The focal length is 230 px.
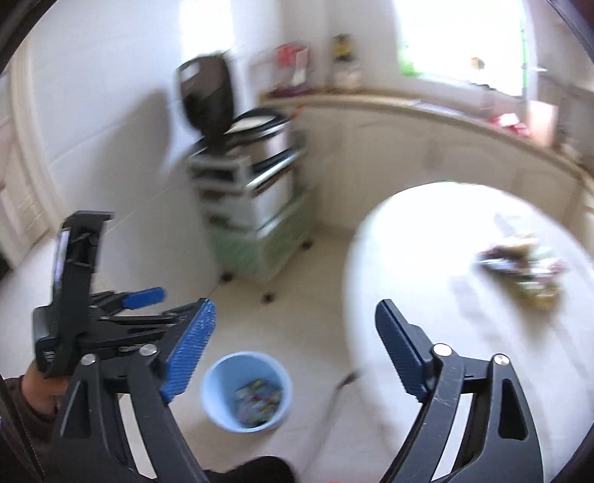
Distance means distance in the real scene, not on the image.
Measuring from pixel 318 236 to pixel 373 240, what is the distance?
3.811 ft

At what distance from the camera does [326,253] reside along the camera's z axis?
52.44 inches

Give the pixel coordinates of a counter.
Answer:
(427,106)

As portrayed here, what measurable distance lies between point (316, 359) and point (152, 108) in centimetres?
114.1

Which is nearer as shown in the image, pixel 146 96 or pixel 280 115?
pixel 146 96

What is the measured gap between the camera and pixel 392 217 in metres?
0.325

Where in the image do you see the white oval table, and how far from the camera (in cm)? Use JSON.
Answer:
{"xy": [427, 261], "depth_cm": 25.2}

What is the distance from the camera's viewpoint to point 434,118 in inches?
29.40

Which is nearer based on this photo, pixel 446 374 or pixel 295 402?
pixel 446 374

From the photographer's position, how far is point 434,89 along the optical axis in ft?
3.357

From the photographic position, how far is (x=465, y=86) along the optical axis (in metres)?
0.902

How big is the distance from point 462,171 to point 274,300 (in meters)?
1.070

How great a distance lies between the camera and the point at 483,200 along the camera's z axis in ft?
1.155

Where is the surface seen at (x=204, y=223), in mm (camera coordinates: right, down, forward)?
(-428, -85, 1020)

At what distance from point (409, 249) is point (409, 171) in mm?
835

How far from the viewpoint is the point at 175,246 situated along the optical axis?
0.898 meters

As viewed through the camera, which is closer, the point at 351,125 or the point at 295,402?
the point at 295,402

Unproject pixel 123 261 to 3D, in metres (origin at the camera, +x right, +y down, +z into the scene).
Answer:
(-0.631, 0.074, 0.680)

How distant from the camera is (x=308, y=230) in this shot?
1341 mm
